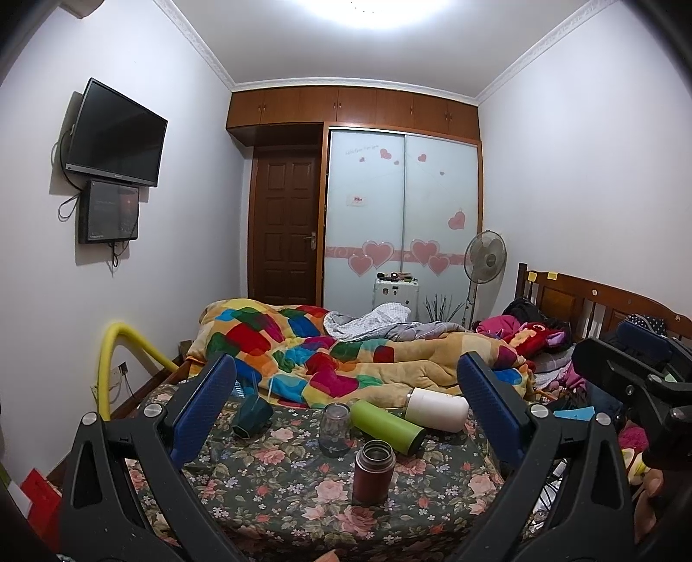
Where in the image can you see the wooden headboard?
[597,303]

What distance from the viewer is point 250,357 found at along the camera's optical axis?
2.860 ft

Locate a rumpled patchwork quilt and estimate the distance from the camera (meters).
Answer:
(346,350), 1.067 meters

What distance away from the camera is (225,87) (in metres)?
1.923

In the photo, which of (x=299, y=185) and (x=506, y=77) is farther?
(x=299, y=185)

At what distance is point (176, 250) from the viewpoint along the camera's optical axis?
1663mm

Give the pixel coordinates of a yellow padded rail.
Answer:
(106, 364)

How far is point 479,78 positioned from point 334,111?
144.7 cm

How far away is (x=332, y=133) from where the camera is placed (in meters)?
2.256

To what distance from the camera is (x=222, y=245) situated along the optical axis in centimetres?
250.4

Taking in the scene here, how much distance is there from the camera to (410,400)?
51.8 centimetres

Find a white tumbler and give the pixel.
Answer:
(437, 409)

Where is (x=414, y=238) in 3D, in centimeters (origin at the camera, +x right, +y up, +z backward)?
(62.0, 37.2, -239.9)

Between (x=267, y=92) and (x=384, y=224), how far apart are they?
5.957 ft

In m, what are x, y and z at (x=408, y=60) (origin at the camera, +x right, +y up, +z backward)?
(0.530, 1.868, -1.667)

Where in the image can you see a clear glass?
(334, 429)

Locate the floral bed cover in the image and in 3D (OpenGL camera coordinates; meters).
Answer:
[268,493], at (-0.135, -0.371, -0.332)

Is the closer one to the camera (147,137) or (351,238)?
(147,137)

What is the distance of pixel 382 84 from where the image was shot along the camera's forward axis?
82.54 inches

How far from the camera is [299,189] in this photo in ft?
9.554

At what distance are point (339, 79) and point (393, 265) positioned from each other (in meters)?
1.935

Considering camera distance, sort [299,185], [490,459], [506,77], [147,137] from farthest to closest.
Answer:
[299,185] → [506,77] → [147,137] → [490,459]

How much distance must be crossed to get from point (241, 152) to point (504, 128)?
9.105 ft
